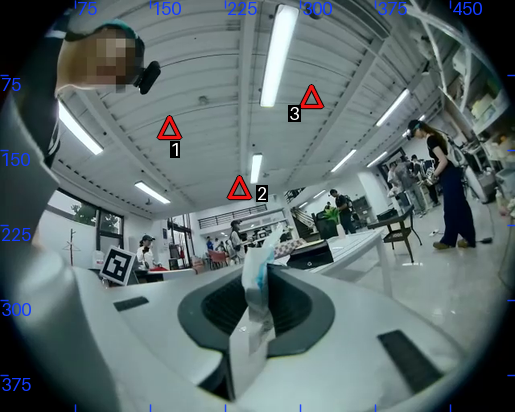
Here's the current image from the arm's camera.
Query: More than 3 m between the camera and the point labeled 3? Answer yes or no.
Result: no
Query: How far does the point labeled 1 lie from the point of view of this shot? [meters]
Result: 1.53 m
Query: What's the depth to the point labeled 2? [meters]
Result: 4.28 m
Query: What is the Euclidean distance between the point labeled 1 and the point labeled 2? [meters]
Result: 2.94 m
